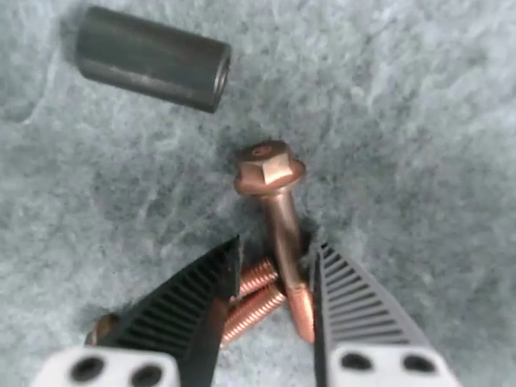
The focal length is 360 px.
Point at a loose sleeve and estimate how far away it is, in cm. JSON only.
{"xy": [153, 58], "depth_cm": 8.2}
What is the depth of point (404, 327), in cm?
8.5
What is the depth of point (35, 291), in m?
0.12
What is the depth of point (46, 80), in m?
0.09
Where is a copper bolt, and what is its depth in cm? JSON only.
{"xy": [272, 172], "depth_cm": 9.5}
